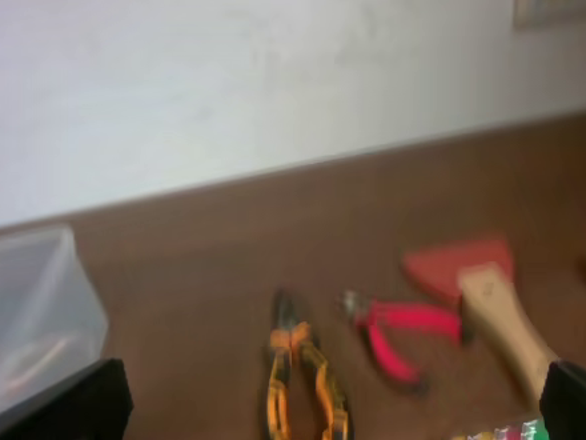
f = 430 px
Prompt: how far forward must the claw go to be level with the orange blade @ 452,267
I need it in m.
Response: 0.259 m.

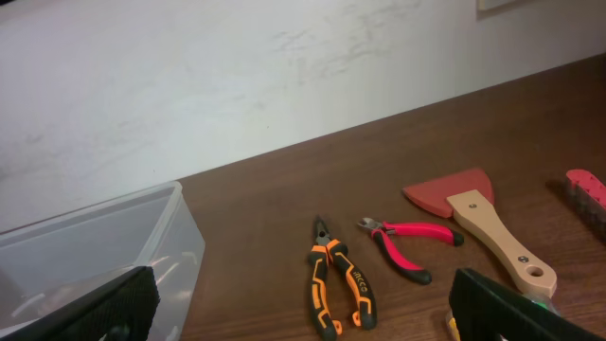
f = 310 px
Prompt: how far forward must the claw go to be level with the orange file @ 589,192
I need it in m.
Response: 0.176 m.

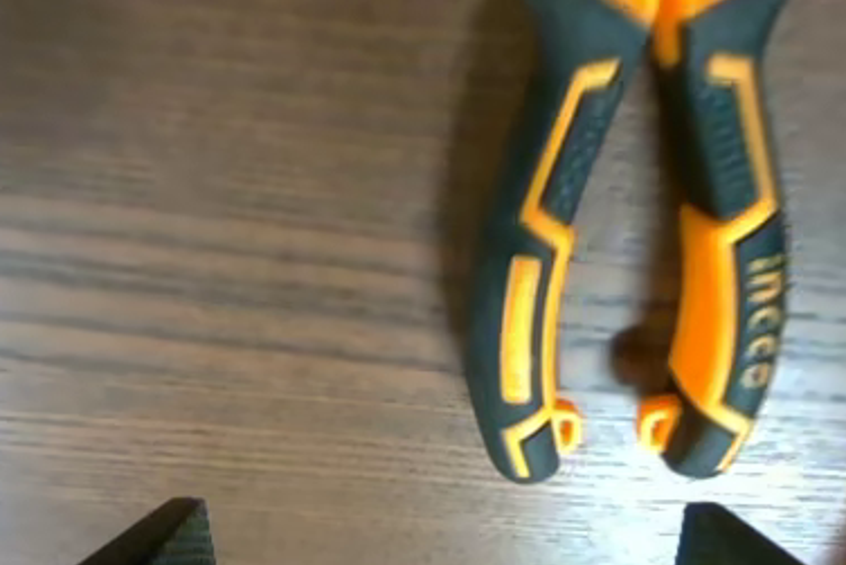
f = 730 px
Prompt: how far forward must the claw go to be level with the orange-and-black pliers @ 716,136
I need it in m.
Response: 0.045 m.

